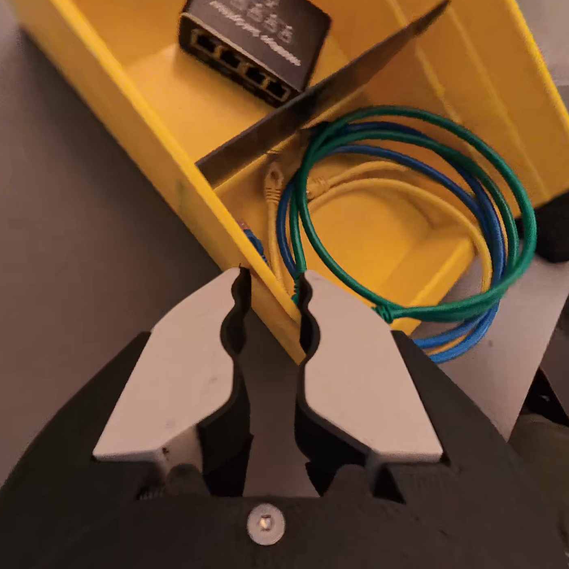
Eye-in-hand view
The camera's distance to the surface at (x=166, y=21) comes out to eight inches.
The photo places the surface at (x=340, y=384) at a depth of three inches.
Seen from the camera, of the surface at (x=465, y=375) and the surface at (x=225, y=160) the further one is the surface at (x=465, y=375).
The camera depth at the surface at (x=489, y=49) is eight inches.
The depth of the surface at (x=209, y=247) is seven inches.
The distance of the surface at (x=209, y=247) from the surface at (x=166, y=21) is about six inches.
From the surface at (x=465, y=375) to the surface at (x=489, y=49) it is ten inches.
